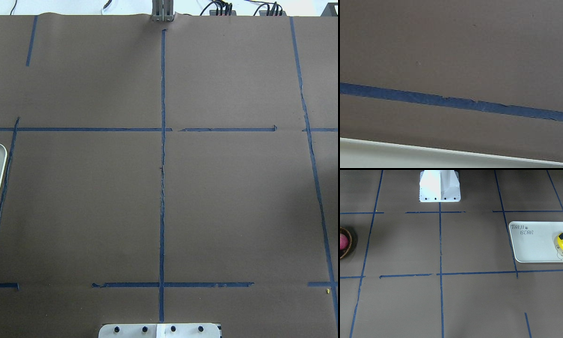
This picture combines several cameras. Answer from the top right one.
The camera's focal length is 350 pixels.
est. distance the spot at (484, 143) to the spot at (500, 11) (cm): 13.9
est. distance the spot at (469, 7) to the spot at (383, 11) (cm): 8.6
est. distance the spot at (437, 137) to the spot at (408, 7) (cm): 12.8
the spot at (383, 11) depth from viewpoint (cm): 33.4
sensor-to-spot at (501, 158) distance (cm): 33.2
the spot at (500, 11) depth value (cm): 36.5
